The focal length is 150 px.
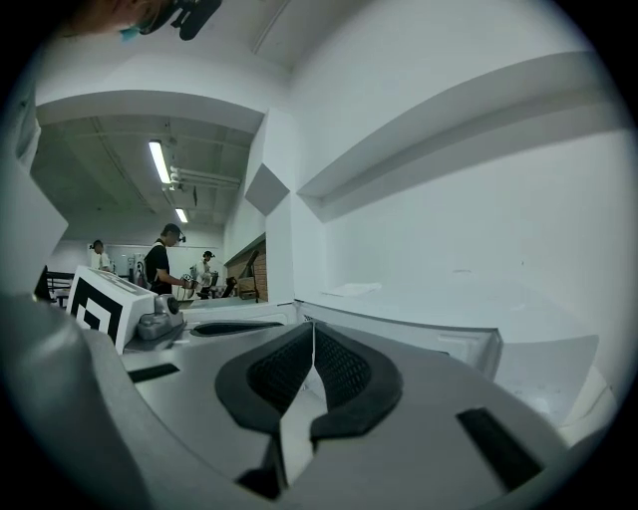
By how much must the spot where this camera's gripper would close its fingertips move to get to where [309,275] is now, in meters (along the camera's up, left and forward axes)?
(-0.069, 0.037, 0.607)

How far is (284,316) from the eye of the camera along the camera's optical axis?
0.305 metres

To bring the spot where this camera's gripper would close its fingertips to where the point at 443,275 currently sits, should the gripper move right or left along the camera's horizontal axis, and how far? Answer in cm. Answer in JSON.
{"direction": "right", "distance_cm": 37.6}

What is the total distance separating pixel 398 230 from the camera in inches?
19.29

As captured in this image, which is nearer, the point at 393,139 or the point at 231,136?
the point at 393,139

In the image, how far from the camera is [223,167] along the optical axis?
2.473 meters

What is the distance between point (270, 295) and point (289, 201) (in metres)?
0.587

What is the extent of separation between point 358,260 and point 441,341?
0.514m

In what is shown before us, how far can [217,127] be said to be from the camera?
1568mm

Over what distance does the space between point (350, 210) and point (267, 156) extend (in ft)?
1.649

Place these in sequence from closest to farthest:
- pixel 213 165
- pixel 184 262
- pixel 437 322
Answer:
pixel 437 322
pixel 213 165
pixel 184 262

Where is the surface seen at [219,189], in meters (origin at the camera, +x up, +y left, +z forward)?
(1.462, 2.393, 3.121)

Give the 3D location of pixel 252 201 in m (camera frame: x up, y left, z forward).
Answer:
(0.333, 0.454, 0.962)

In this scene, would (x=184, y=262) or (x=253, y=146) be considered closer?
(x=253, y=146)

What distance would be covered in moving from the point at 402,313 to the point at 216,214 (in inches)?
214.57

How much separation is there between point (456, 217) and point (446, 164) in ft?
0.561

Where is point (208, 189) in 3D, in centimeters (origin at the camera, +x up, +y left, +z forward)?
(146.1, 265.6, 302.7)

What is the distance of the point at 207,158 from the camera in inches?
85.74

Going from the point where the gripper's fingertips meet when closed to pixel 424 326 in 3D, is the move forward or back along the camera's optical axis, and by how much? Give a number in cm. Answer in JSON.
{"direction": "forward", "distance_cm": 2.8}

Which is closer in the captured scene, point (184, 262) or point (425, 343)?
point (425, 343)

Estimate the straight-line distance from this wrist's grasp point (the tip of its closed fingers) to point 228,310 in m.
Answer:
0.230

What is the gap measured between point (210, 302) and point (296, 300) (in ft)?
5.481

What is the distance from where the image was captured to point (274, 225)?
882 millimetres

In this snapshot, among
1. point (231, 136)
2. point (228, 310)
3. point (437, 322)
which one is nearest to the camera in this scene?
point (437, 322)

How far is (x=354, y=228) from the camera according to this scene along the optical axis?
2.130 ft

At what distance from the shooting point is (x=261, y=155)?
68.7 centimetres

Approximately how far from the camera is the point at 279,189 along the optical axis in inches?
29.83
